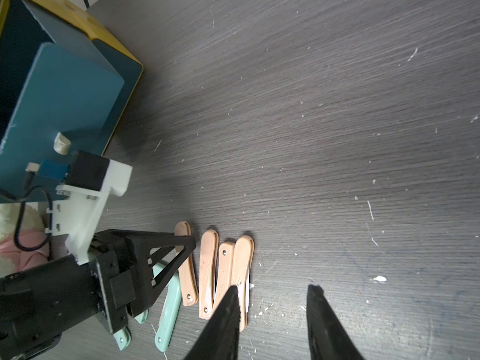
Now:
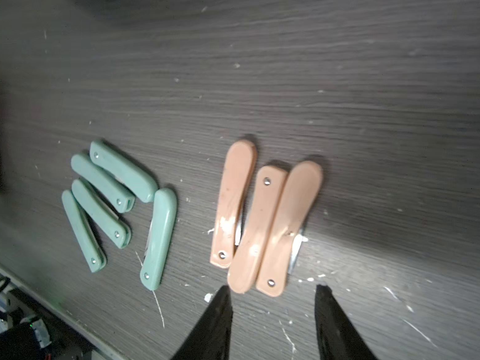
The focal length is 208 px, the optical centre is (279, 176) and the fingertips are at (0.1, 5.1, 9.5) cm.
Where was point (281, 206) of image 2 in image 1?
[234, 267]
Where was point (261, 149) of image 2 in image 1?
[220, 233]
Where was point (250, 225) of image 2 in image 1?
[219, 283]
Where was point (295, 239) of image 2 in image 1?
[246, 287]
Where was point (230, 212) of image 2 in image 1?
[207, 277]
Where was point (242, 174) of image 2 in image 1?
[211, 251]
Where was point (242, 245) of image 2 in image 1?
[216, 298]
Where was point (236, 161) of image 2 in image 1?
[206, 243]
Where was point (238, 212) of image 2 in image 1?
[212, 276]
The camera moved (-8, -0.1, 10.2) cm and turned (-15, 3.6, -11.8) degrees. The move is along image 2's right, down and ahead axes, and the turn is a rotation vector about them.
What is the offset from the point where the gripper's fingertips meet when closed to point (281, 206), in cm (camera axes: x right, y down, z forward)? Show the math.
Same point in image 1: (234, 267)
Lens distortion: small
With the camera's turn undone = (234, 267) rotated by (15, -3.6, 11.8) degrees = (212, 197)
Disparity in x = 212 - 281 = -69 px
Pixels from centre = 212 - 279 = -67 px
Depth = (focal length · move right - pixels from centre · move ahead) / disparity = (208 · (-8) - (-67) · 10.2) / (-69) = (-1664 - (-683.4)) / (-69) = -980.6 / (-69) = 14.2 cm
Right of the camera ≈ 0.2 cm
Down from the camera ≈ 1.9 cm
Offset = (right, down, depth) - fingertips = (0.2, 1.9, 14.2) - (0.1, 5.1, 9.5) = (0.1, -3.2, 4.7) cm
If I closed now, would that point be between the fingertips? no
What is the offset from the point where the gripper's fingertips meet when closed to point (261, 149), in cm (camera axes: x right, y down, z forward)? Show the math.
Same point in image 1: (220, 233)
Lens distortion: small
With the camera's turn undone = (220, 233) rotated by (15, -3.6, 11.8) degrees = (203, 164)
Disparity in x = 203 - 261 = -58 px
Pixels from centre = 203 - 279 = -76 px
Depth = (focal length · move right - pixels from centre · move ahead) / disparity = (208 · (-8) - (-76) · 10.2) / (-58) = (-1664 - (-775.2)) / (-58) = -888.8 / (-58) = 15.3 cm
Right of the camera = (x - centre x) · depth / focal length = (261 - 279) · 15.3 / 208 = -1.3 cm
Down from the camera = (y - centre y) · depth / focal length = (149 - 176) · 15.3 / 208 = -2.0 cm
Offset = (right, down, depth) - fingertips = (-1.3, -2.0, 15.3) - (0.1, 5.1, 9.5) = (-1.4, -7.1, 5.8) cm
If I closed now, would that point be between the fingertips? no
